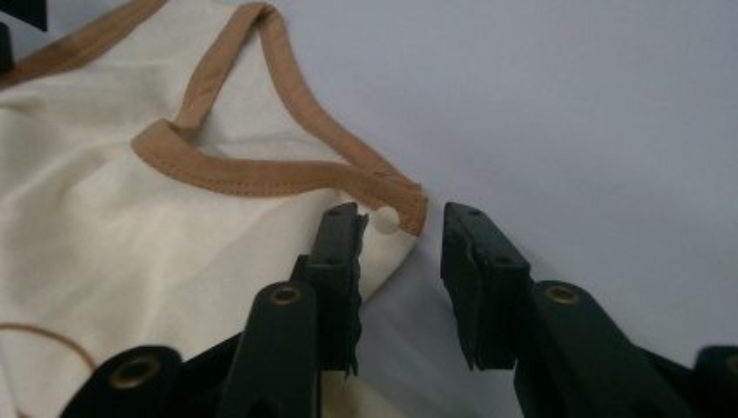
**Next, the distance between the white snap button at (389, 220) and the bodysuit at (131, 229). Give it in cm. Round it. Reply in plain English.**
Straight line: 9 cm.

**The spot at pixel (665, 354) and the bodysuit at (131, 229): which is further from the camera? Reply in plain English.**
the bodysuit at (131, 229)

**So is the white snap button at (389, 220) further from the camera than 15 cm, would you say? Return a boolean.**
False

